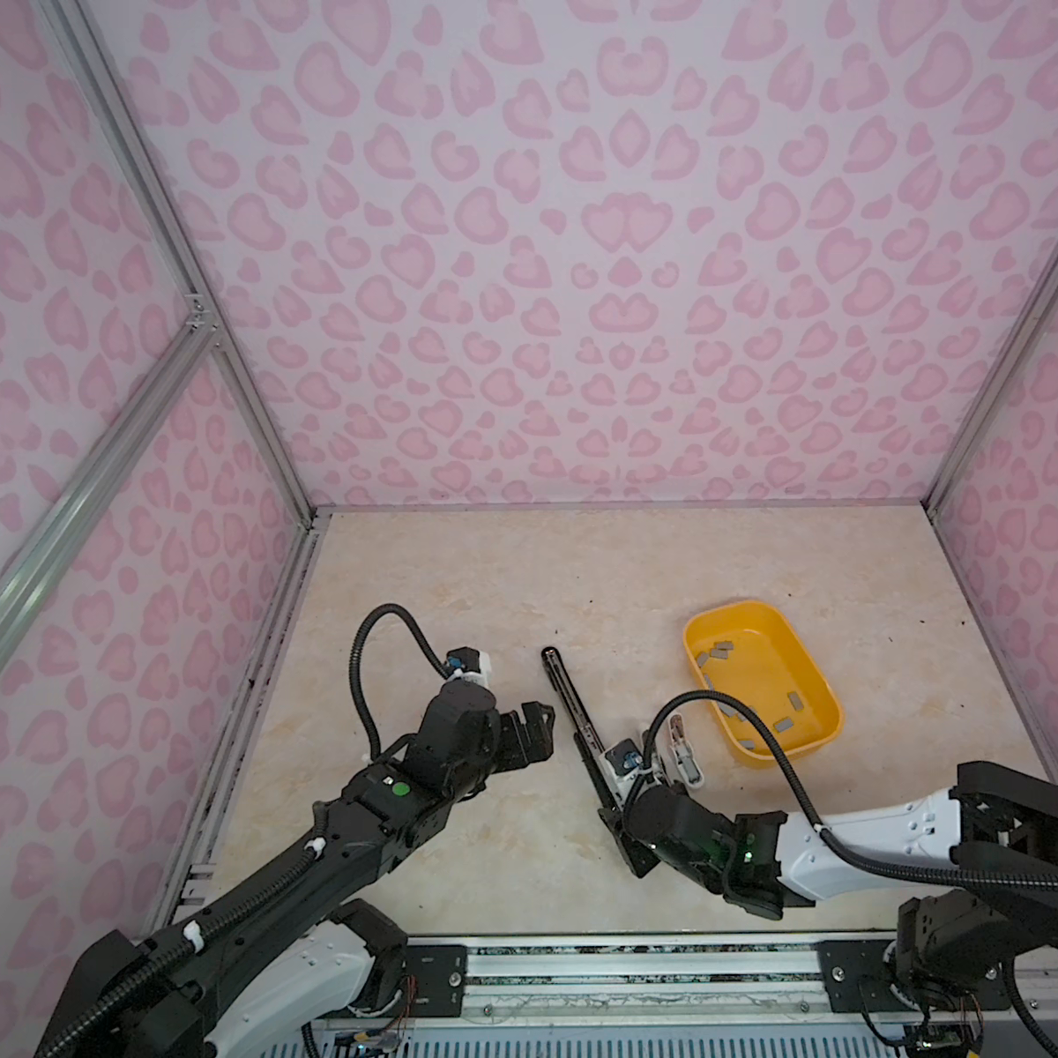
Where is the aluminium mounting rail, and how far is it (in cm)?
(763, 995), 73.7 cm
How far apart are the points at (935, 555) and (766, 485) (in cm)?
31.9
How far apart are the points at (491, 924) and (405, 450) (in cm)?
76.9
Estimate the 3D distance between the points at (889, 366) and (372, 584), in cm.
92.5
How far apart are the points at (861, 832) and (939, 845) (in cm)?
7.1
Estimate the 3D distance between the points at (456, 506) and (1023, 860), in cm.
103.1
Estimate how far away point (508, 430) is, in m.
1.144
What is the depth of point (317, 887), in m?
0.504
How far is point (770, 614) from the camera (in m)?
1.003
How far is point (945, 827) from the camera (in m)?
0.481
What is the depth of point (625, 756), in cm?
73.4
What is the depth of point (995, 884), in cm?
42.9
